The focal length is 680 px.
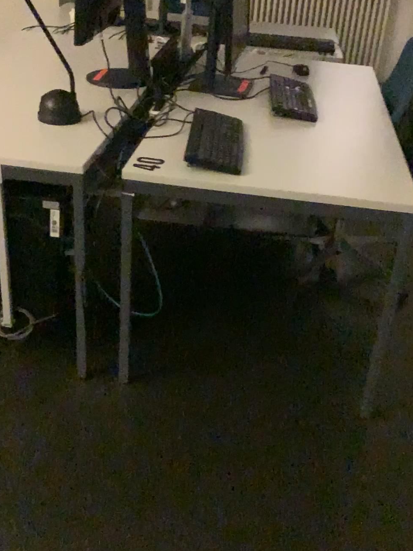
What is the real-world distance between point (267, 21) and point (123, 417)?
10.9 feet

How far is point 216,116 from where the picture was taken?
220cm

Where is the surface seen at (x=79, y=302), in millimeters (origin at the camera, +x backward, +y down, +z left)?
(-2053, 81, 383)

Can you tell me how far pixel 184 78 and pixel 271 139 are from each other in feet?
2.33

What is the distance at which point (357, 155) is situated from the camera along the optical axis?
206 centimetres

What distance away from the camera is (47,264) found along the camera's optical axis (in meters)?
2.08

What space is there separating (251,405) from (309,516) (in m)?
0.45

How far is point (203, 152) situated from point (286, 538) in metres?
1.06

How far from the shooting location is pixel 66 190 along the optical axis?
191cm

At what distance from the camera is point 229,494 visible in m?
1.83

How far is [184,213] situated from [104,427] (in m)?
1.32

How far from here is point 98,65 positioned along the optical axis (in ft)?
9.16

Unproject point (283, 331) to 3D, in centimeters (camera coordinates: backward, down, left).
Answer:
(-253, 21, -29)

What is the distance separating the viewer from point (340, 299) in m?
2.74

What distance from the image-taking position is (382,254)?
2873 millimetres

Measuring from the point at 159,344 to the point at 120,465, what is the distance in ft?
1.94

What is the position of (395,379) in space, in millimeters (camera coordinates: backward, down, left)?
(-2317, 352, -642)

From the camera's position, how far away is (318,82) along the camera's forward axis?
2.89m
